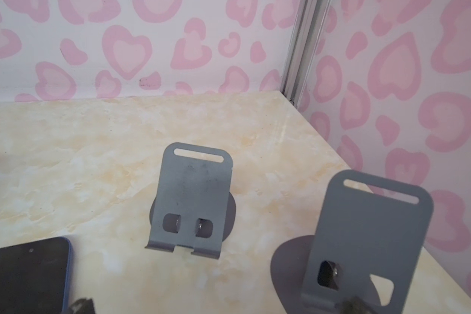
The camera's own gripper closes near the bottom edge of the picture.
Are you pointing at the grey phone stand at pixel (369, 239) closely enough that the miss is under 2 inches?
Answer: No
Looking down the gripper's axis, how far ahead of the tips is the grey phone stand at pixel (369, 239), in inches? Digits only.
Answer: 2.1
